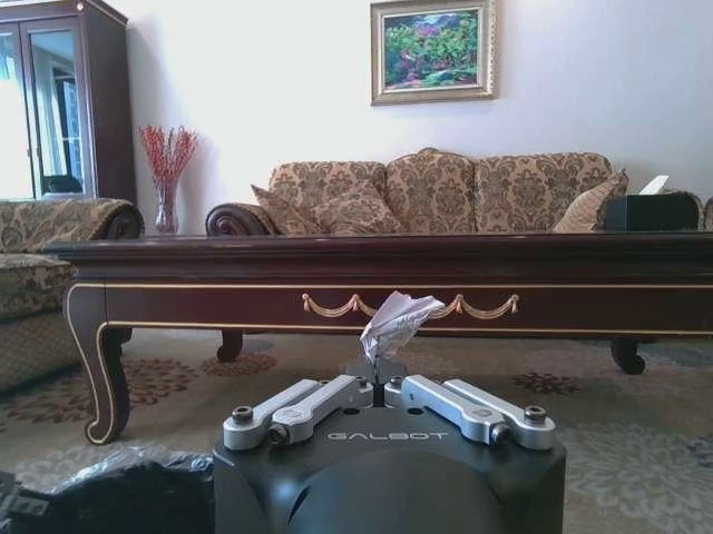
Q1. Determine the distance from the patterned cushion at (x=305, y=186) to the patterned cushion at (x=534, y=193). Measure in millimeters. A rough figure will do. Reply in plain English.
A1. The vector from the patterned cushion at (x=305, y=186) to the patterned cushion at (x=534, y=193) has a length of 1358 millimetres.

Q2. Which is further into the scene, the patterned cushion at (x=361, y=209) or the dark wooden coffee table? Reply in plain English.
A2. Between the patterned cushion at (x=361, y=209) and the dark wooden coffee table, the one lying at greater depth is the patterned cushion.

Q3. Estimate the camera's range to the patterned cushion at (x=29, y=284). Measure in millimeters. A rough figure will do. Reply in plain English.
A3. From the look of it, the patterned cushion at (x=29, y=284) is 1355 millimetres from the camera.

